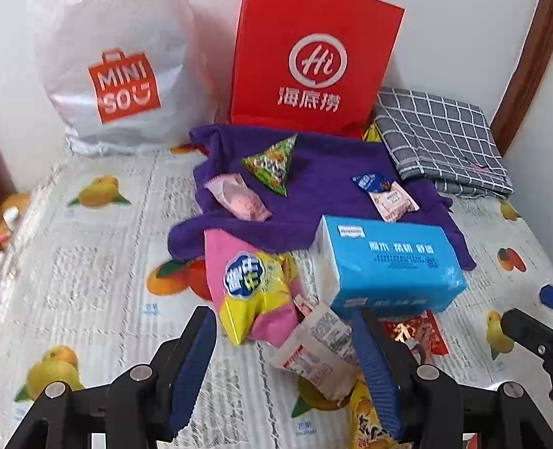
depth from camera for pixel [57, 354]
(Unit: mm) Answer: Approximately 204 mm
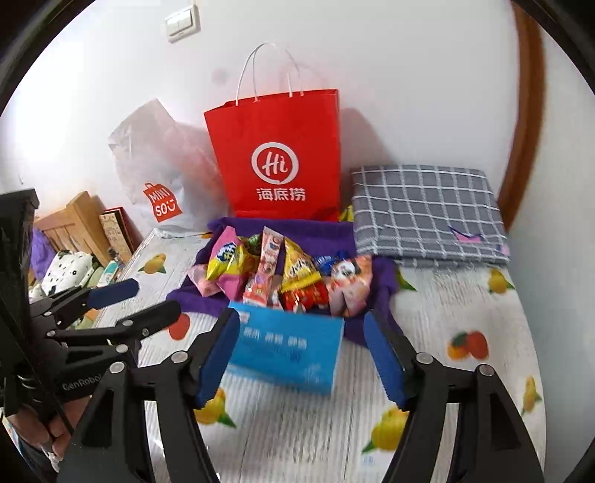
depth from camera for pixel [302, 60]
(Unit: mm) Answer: Approximately 338 mm
